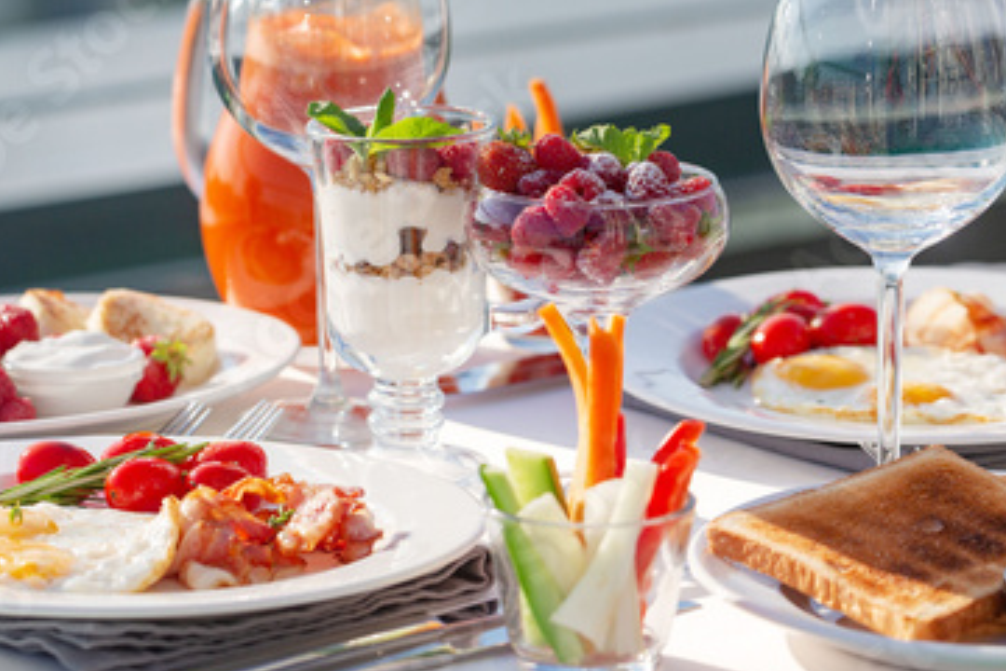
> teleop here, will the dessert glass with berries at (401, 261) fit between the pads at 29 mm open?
No
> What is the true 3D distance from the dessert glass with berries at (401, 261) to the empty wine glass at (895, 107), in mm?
About 217 mm apart.
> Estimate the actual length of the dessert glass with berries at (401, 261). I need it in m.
0.147 m or so.
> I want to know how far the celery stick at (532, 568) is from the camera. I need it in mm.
It's roughly 907 mm from the lens.
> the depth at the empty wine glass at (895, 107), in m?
Estimated at 0.985 m.
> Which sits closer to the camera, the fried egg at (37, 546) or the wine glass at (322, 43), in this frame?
The fried egg is nearer the lens.
